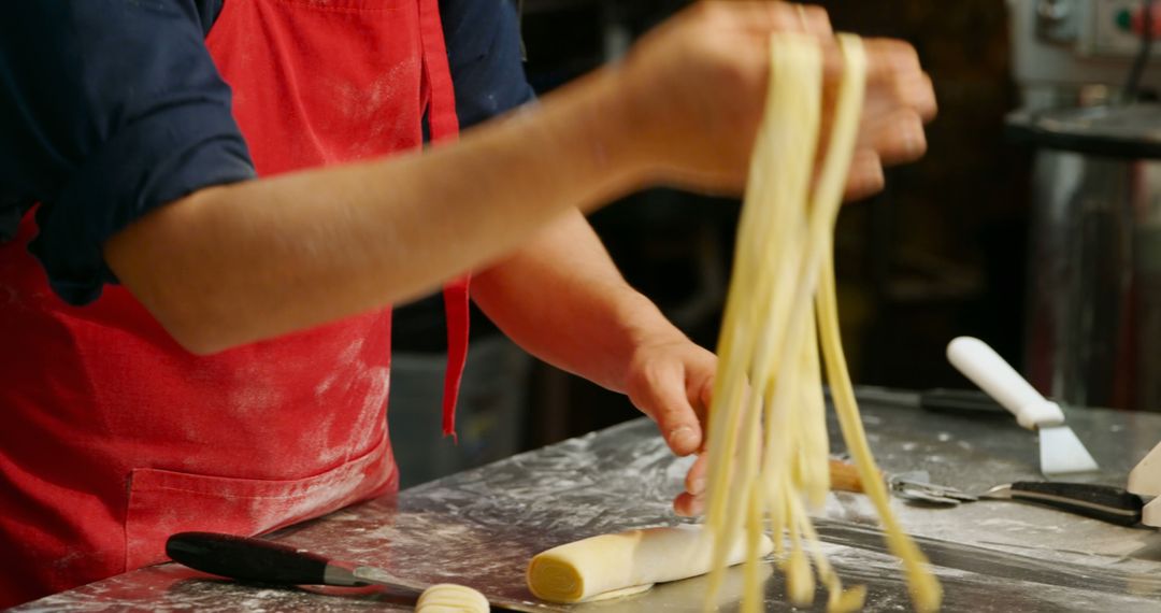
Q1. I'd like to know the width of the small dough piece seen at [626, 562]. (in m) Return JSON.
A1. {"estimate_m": 0.03}

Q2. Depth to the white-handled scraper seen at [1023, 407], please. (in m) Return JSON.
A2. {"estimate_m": 1.51}

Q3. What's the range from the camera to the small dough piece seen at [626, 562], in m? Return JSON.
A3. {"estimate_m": 1.20}

